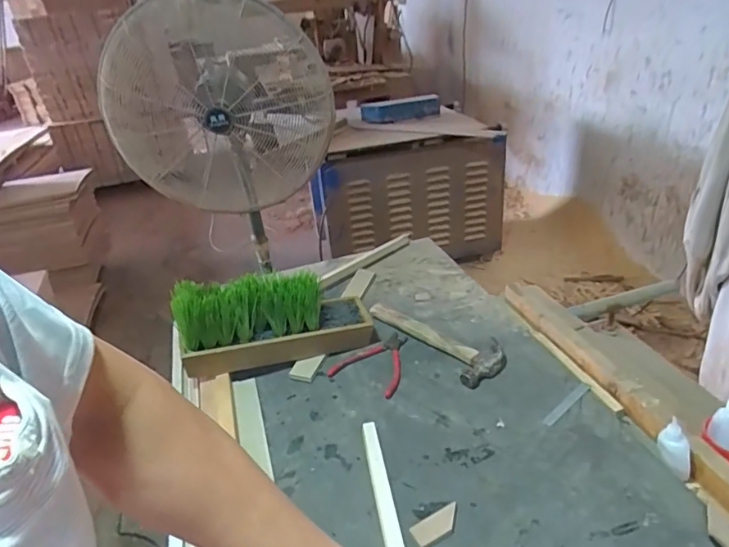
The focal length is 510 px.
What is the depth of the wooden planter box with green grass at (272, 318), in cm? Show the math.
Edge pixels: (178, 336), (361, 299)
True size across the line of sight ≈ 30.3 cm
Size in pixels = √((361 - 178)² + (336 - 299)²) = 187 px
Depth = focal length × true size / size in pixels = 510 × 30.3 / 187 = 82.6 cm
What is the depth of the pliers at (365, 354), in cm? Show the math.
Edge pixels: (328, 368), (395, 392)
True size across the line of sight ≈ 11.8 cm
Size in pixels = √((395 - 328)² + (392 - 368)²) = 71 px
Depth = focal length × true size / size in pixels = 510 × 11.8 / 71 = 84.8 cm
